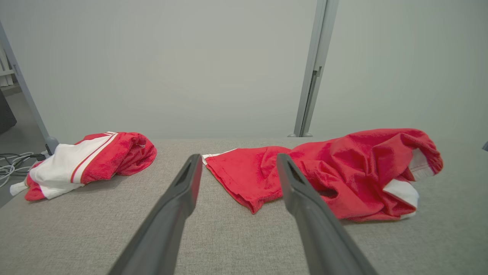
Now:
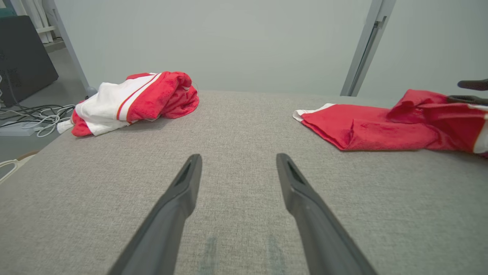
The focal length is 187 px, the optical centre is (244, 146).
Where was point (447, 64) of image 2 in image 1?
[378, 100]
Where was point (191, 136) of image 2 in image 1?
[143, 194]
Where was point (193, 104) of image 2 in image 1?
[150, 157]
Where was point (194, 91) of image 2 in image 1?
[151, 146]
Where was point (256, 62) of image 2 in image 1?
[216, 108]
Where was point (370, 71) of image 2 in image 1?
[316, 110]
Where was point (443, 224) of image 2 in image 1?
hidden
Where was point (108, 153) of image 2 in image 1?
[60, 218]
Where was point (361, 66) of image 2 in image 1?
[309, 106]
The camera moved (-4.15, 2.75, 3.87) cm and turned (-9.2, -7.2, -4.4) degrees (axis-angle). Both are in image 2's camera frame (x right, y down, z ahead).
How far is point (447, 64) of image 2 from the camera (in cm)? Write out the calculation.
Same point in image 1: (378, 100)
Lens distortion: too large to triangulate
Estimated depth ≈ 57.7 cm
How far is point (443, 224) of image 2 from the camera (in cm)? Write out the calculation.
Same point in image 1: hidden, so can't triangulate
Estimated depth ≈ 15.5 cm
